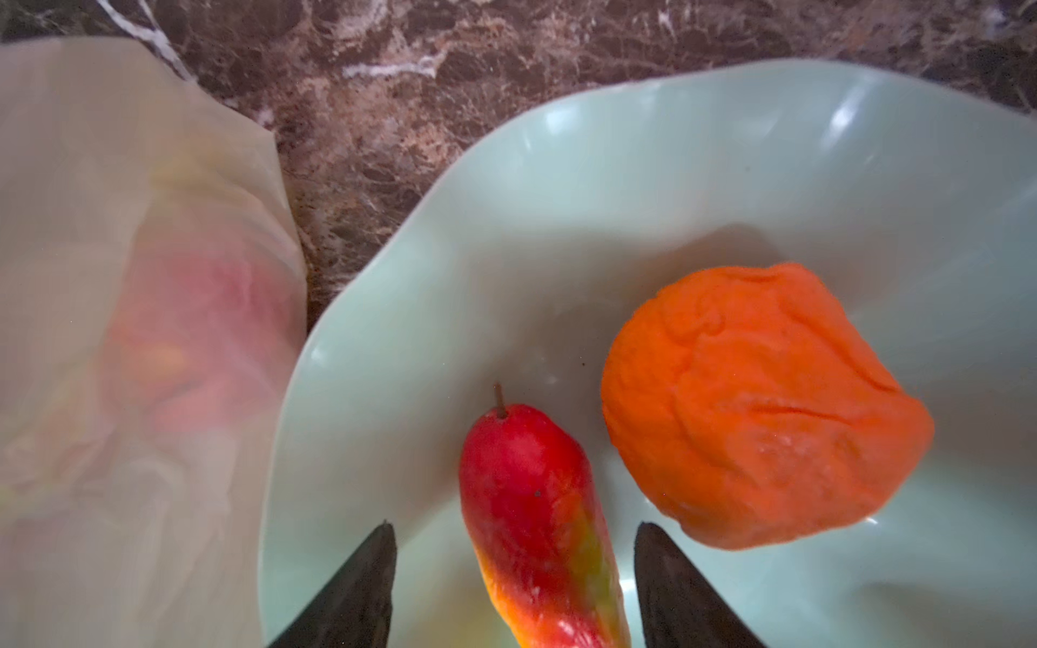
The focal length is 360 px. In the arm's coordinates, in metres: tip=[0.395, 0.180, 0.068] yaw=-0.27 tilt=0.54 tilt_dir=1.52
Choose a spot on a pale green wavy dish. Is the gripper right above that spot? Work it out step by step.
Pale green wavy dish: pixel (505, 224)
Going straight down, the gripper lands at: (517, 533)
Offset right in the image ~ -0.003 m
Offset up in the image ~ 0.078 m
Image right, in the arm's axes = (cos(yaw), sin(yaw)) = (cos(-0.27), sin(-0.27)) = (0.964, -0.267)
Image up, in the arm's axes = (-sin(yaw), cos(yaw)) = (0.267, 0.964)
Move = offset right * image right + offset up * image up = -0.003 * (0.964, -0.267) + 0.078 * (0.267, 0.964) = (0.018, 0.076) m
New position = tip + move = (0.395, 0.180) + (0.018, 0.076) = (0.413, 0.256) m
Distance to move = sqrt(0.018**2 + 0.076**2) = 0.078 m
Lined up (within 0.02 m)? 0.078 >= 0.02, so no
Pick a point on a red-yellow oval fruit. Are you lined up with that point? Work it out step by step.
Red-yellow oval fruit: pixel (532, 505)
Going straight down, the gripper lands at: (517, 533)
Offset right in the image ~ 0.004 m
Offset up in the image ~ 0.007 m
Image right, in the arm's axes = (cos(yaw), sin(yaw)) = (cos(-0.27), sin(-0.27)) = (0.964, -0.267)
Image up, in the arm's axes = (-sin(yaw), cos(yaw)) = (0.267, 0.964)
Move = offset right * image right + offset up * image up = 0.004 * (0.964, -0.267) + 0.007 * (0.267, 0.964) = (0.006, 0.006) m
New position = tip + move = (0.395, 0.180) + (0.006, 0.006) = (0.401, 0.186) m
Distance to move = sqrt(0.006**2 + 0.006**2) = 0.008 m
Lined up (within 0.02 m)? 0.008 < 0.02, so yes
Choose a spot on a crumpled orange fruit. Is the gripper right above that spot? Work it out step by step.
Crumpled orange fruit: pixel (763, 409)
Going straight down, the gripper lands at: (517, 533)
Offset right in the image ~ 0.055 m
Offset up in the image ~ 0.035 m
Image right, in the arm's axes = (cos(yaw), sin(yaw)) = (cos(-0.27), sin(-0.27)) = (0.964, -0.267)
Image up, in the arm's axes = (-sin(yaw), cos(yaw)) = (0.267, 0.964)
Move = offset right * image right + offset up * image up = 0.055 * (0.964, -0.267) + 0.035 * (0.267, 0.964) = (0.062, 0.019) m
New position = tip + move = (0.395, 0.180) + (0.062, 0.019) = (0.457, 0.199) m
Distance to move = sqrt(0.062**2 + 0.019**2) = 0.065 m
Lined up (within 0.02 m)? 0.065 >= 0.02, so no
